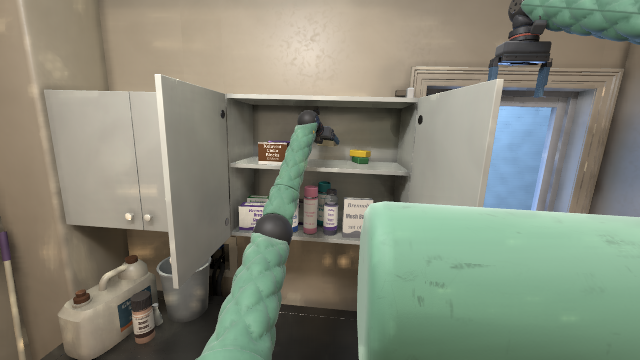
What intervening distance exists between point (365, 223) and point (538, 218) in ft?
0.330

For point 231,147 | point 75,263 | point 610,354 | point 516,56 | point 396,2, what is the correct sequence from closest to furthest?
point 610,354 → point 516,56 → point 231,147 → point 396,2 → point 75,263

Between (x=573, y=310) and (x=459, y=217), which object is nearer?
(x=573, y=310)

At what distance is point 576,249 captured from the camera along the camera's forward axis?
132 millimetres

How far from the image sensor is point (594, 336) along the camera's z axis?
0.375 ft

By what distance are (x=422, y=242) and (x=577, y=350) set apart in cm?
7.6

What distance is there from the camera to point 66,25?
1.150 meters

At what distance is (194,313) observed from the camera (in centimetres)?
121.1

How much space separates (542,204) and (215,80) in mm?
1802

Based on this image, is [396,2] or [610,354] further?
[396,2]

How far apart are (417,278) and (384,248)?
0.82 inches

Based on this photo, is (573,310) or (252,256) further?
(252,256)

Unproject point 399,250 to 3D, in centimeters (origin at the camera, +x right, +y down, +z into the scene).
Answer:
(4.1, 3.7, 13.5)

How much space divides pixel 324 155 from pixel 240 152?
15.98 inches

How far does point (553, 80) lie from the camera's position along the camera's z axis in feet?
3.753

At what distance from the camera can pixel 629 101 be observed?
1.082 m

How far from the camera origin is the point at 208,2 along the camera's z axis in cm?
123.6

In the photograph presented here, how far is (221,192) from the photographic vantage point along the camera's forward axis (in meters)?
1.009

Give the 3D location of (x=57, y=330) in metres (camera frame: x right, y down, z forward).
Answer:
(-1.297, 0.743, 1.285)

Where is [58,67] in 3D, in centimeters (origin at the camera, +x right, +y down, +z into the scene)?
(-113.3, -48.8, 112.7)

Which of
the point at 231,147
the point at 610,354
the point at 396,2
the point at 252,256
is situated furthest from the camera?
the point at 396,2

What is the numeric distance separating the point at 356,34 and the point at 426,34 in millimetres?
313

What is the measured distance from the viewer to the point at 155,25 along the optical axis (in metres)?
1.282
